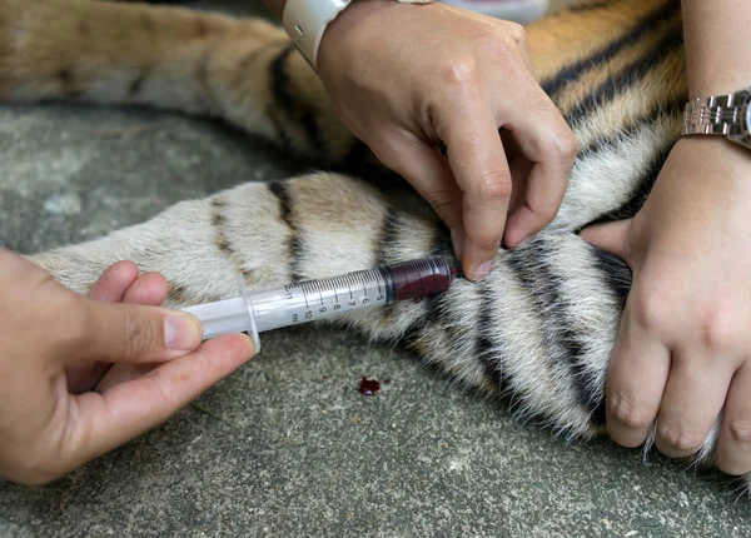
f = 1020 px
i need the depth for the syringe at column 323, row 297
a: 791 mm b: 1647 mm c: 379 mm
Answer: c
